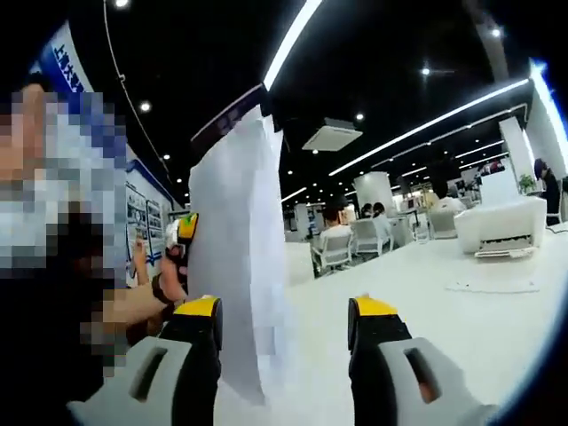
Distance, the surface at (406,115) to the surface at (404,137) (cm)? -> My estimate is 67.6cm.
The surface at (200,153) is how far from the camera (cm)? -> Its depth is about 94.3cm.
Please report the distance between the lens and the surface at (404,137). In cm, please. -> Its depth is about 341.1cm.
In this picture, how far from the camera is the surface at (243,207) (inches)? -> Its depth is about 7.1in.
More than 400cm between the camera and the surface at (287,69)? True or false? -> False
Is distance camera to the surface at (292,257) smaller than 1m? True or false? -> False
